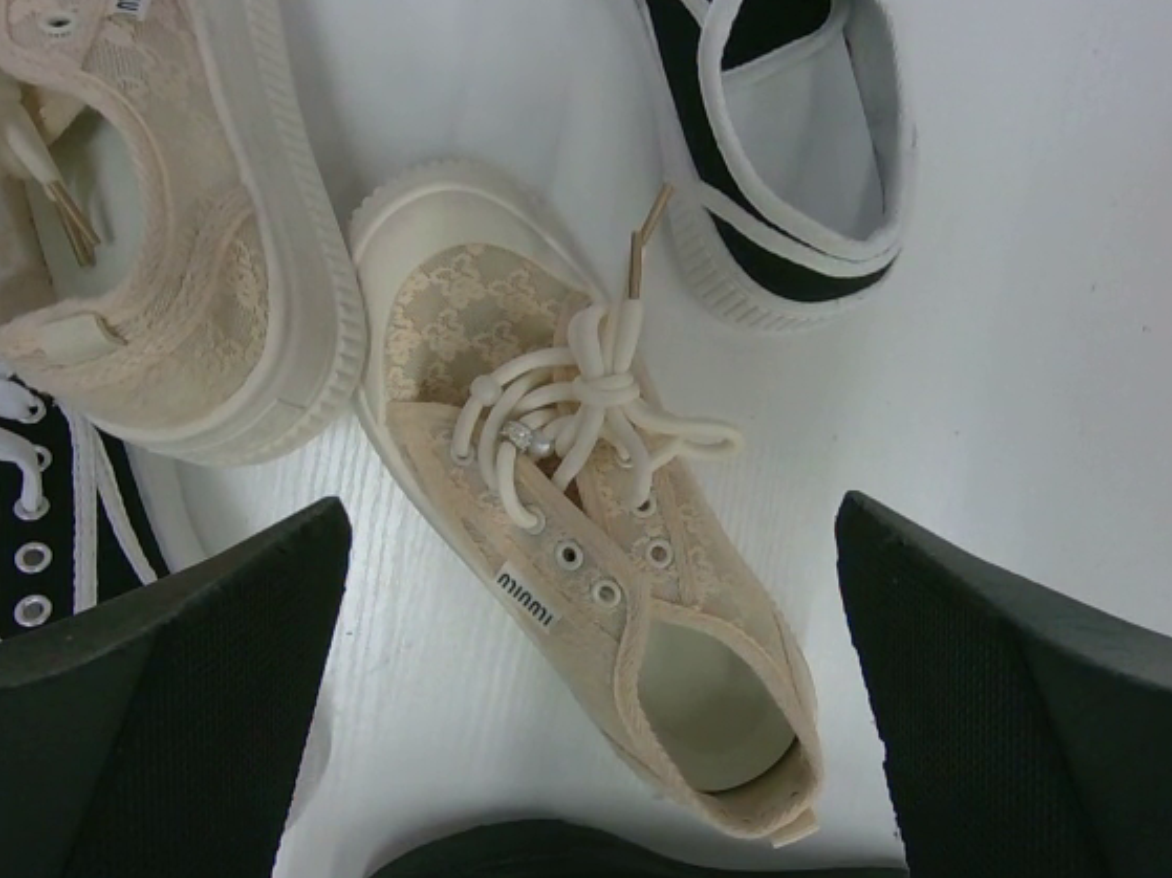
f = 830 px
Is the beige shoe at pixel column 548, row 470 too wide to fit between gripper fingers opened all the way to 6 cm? Yes
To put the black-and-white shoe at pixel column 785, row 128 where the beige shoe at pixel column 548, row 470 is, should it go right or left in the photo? Left
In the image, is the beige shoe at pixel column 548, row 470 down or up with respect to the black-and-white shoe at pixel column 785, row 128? Down
